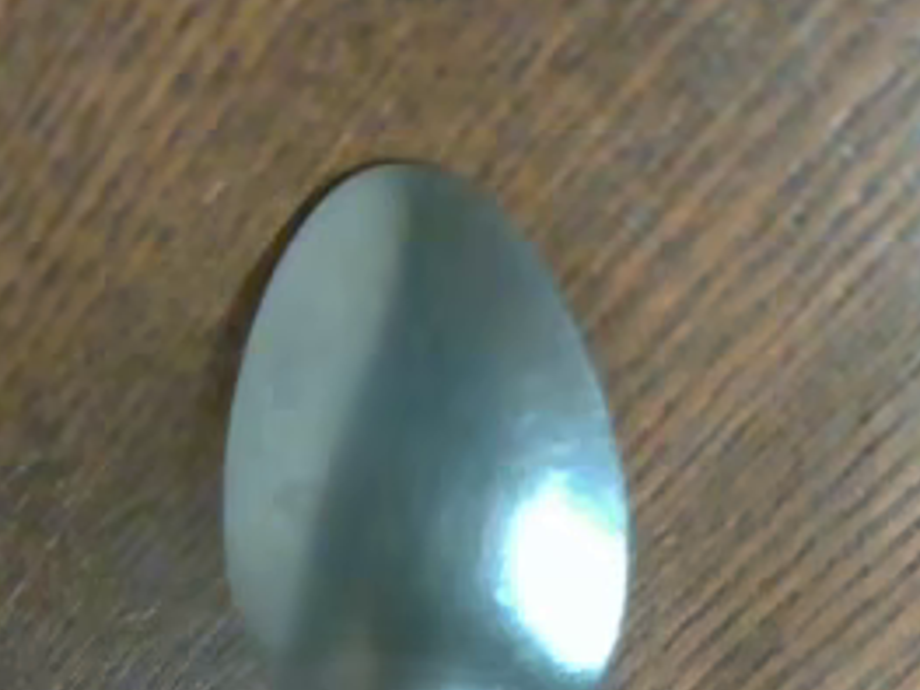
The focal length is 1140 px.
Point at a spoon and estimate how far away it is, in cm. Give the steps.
Pixel: (425, 471)
Opposite edges: (243, 609), (620, 609)
Apparent size = 620 - 243 = 377 px
Actual size ≈ 2.9 cm
Depth = focal length × actual size / apparent size = 1140 × 2.9 / 377 = 8.8 cm
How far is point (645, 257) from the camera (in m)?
0.079
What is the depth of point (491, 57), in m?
0.074
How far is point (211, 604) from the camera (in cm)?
8.8
